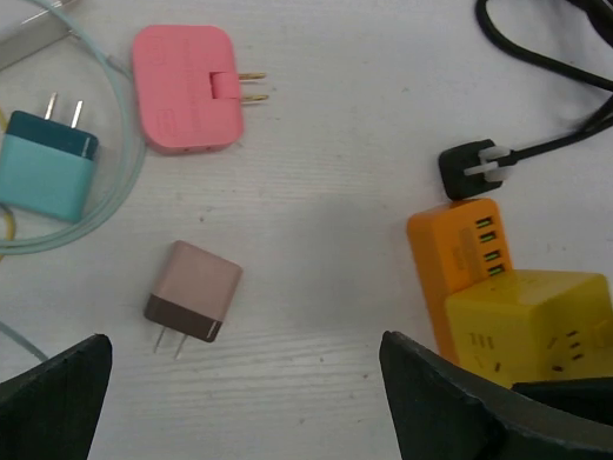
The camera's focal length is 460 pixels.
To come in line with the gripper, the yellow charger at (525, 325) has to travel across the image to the left.
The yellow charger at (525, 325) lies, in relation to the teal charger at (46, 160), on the right side of it in the image.
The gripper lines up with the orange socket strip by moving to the right.
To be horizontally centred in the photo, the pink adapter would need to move right.
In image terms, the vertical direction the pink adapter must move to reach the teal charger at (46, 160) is down.
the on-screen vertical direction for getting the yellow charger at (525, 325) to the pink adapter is up
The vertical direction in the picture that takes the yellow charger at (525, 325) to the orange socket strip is up.
